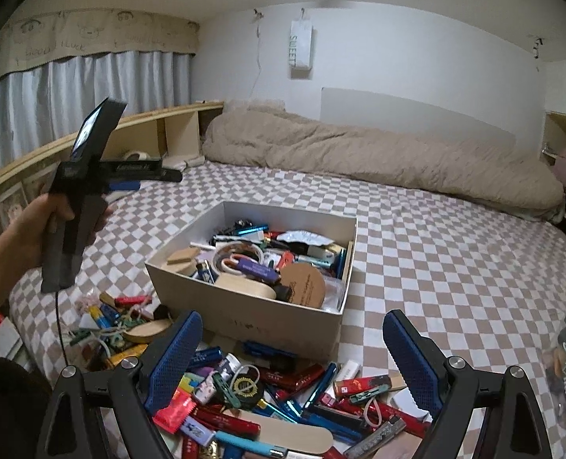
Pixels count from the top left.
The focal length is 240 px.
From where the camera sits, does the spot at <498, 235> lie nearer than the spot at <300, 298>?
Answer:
No.
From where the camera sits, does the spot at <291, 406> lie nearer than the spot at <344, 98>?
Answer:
Yes.
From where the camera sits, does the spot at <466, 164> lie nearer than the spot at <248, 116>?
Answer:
Yes.
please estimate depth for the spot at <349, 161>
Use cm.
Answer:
100.5
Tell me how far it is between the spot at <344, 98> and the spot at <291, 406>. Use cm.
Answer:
133.6
